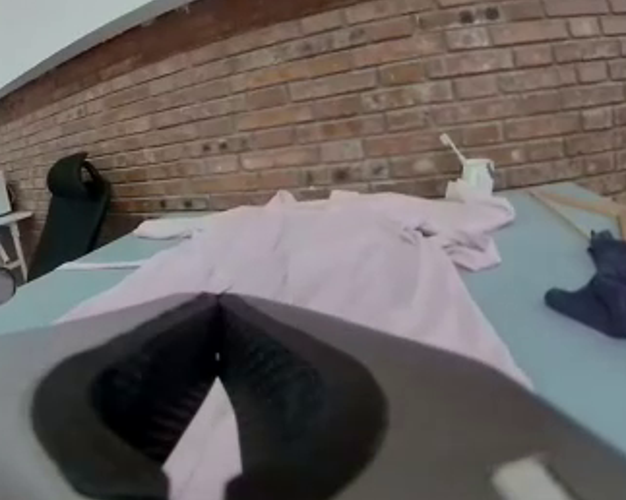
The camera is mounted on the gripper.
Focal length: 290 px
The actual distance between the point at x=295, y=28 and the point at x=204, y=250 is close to 62.6cm.
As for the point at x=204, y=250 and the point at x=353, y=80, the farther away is the point at x=353, y=80.
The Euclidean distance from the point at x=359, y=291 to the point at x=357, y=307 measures 3.5cm.
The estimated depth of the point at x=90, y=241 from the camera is 75.2cm.
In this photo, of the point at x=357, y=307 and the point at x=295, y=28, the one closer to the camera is the point at x=357, y=307.
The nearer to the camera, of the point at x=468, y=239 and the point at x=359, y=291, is the point at x=359, y=291.
